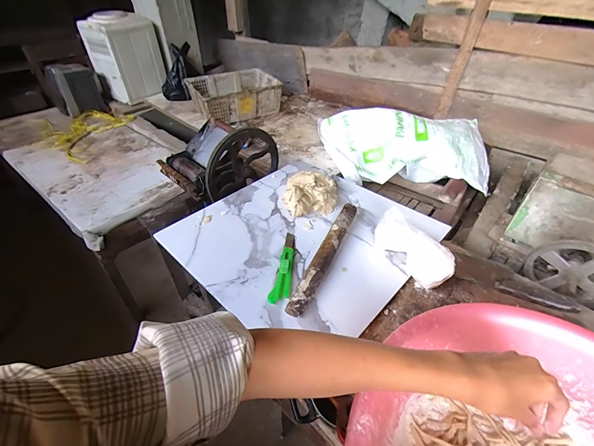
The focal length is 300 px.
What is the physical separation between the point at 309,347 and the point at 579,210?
87.6 centimetres

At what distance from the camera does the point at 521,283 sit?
0.575 m

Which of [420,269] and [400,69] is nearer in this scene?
[420,269]

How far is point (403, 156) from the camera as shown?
45.93 inches

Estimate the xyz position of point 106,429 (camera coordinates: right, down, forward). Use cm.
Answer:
(-11.4, 12.3, 17.9)

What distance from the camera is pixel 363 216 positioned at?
2.456 feet

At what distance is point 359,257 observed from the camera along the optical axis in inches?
24.89

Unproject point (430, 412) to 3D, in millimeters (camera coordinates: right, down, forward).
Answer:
(185, 263, 417)

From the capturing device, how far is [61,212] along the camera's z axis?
1.166 m

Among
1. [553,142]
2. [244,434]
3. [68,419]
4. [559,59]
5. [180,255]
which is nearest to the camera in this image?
[68,419]

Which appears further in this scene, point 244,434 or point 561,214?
point 244,434

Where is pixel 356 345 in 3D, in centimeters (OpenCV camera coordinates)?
(5.6, 11.5, 28.4)

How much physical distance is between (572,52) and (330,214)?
125.7 cm

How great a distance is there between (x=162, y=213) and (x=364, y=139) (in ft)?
2.841

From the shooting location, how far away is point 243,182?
2.978ft

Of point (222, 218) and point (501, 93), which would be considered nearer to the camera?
point (222, 218)

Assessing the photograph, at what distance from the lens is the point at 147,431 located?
197 millimetres

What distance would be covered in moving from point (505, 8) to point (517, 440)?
1.558 metres

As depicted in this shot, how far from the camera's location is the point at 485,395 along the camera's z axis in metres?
0.272

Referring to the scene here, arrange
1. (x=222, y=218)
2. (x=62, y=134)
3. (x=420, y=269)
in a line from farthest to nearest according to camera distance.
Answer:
(x=62, y=134) > (x=222, y=218) > (x=420, y=269)

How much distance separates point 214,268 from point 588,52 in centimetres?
157.1

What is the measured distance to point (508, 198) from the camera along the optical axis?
116.3 centimetres

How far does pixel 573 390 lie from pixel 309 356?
391 mm
